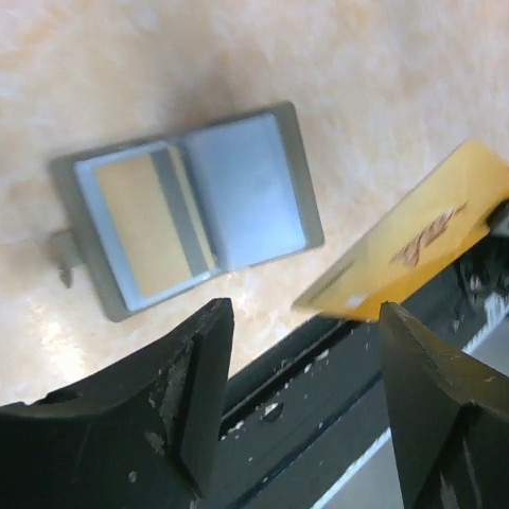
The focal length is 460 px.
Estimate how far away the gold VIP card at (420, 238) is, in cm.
16.7
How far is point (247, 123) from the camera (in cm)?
29.3
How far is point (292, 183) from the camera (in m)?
0.314
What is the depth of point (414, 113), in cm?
43.1
